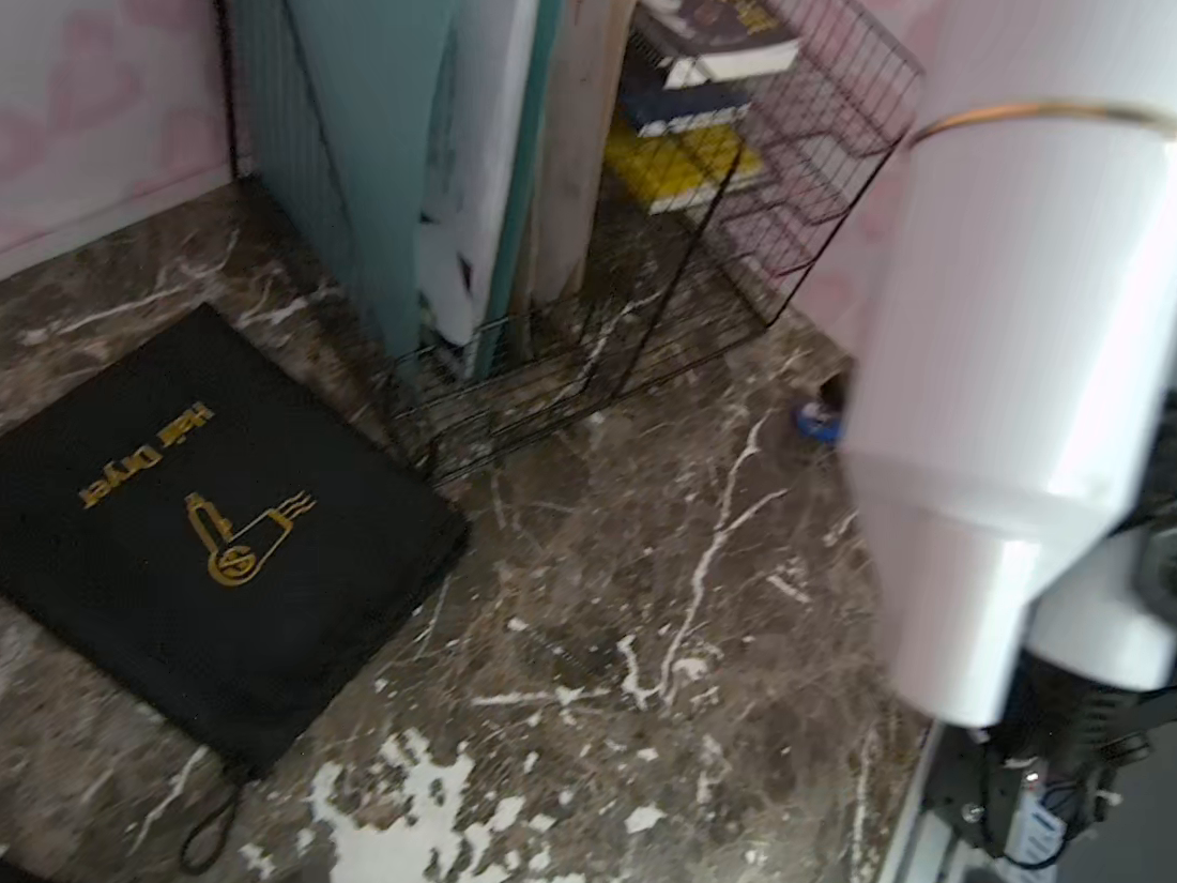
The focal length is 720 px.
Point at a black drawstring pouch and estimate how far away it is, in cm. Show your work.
Pixel: (186, 516)
Opposite edges: (66, 394), (336, 694)
Size in the image = √((336 − 66)² + (694 − 394)²) = 404 px
Actual size ≈ 24.7 cm
Depth = focal length × actual size / size in the image = 720 × 24.7 / 404 = 44.0 cm
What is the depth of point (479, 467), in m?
0.547
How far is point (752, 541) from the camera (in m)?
0.609
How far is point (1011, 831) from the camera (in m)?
0.560
